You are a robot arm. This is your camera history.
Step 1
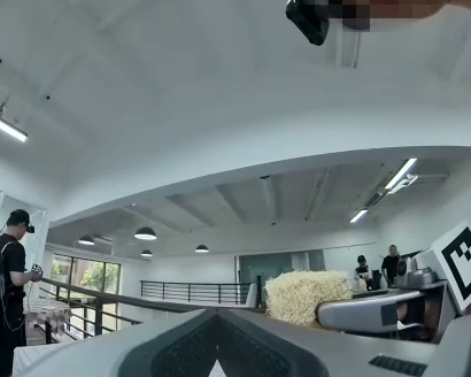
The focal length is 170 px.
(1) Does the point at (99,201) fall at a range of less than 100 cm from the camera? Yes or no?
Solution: no
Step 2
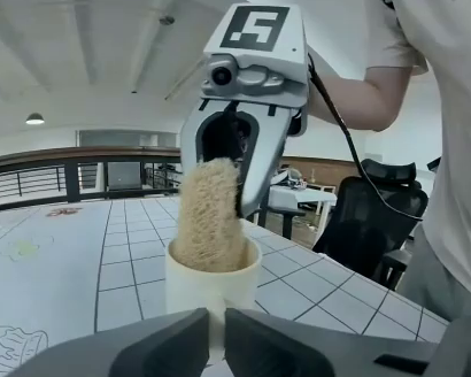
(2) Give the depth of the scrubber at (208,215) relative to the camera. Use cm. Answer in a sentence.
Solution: Relative to the camera, the scrubber at (208,215) sits at a depth of 11 cm.
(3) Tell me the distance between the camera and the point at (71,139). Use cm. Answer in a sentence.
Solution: Seen from the camera, the point at (71,139) lies at a depth of 435 cm.
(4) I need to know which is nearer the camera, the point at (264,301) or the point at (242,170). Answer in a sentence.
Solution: Comparing the point at (264,301) and the point at (242,170), the smaller distance from the camera belongs to the point at (242,170).
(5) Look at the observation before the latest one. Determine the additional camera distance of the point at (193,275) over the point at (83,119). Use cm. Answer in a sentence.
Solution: The depth of the point at (193,275) exceeds that of the point at (83,119) by 435 cm.
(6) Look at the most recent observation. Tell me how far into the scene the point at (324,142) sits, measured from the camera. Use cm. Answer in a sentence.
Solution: In camera coordinates, the point at (324,142) has a depth of 479 cm.
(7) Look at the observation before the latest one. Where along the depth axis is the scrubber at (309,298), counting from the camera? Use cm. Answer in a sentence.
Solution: The estimated depth of the scrubber at (309,298) from the camera is 15 cm.
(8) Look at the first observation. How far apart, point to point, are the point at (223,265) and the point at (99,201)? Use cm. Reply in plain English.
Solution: Straight-line distance, the point at (223,265) to the point at (99,201): 576 cm.
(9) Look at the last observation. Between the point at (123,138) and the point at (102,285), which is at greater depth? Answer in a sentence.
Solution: Between the point at (102,285) and the point at (123,138), the one that lies farther from the camera is the point at (123,138).
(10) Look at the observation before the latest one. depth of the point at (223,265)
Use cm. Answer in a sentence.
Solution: From where the picture was taken, the point at (223,265) is about 666 cm away.
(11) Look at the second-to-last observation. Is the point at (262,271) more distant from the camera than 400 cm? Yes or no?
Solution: yes
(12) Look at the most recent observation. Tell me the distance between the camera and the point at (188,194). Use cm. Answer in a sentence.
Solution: The point at (188,194) sits 11 cm from the camera.
